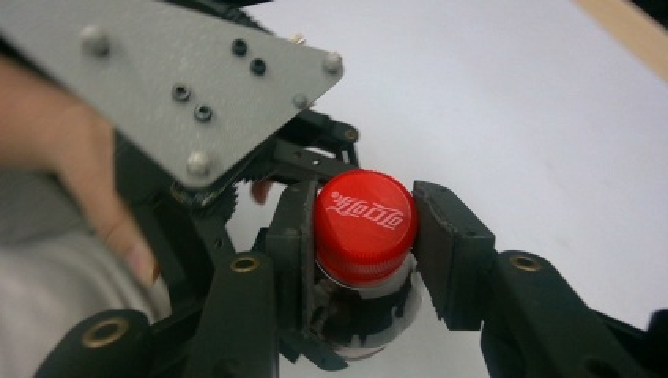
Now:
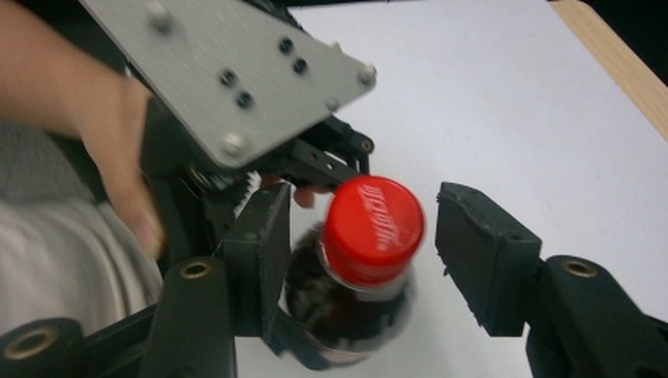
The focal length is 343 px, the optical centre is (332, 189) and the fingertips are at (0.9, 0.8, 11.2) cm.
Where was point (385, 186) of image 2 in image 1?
[369, 179]
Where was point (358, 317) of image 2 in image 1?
[365, 314]
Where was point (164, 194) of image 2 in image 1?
[147, 220]
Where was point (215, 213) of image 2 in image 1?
[205, 230]
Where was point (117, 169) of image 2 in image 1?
[97, 199]
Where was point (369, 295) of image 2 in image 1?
[372, 292]
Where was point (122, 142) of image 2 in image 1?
[97, 171]
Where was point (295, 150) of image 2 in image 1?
[276, 151]
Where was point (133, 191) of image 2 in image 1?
[118, 220]
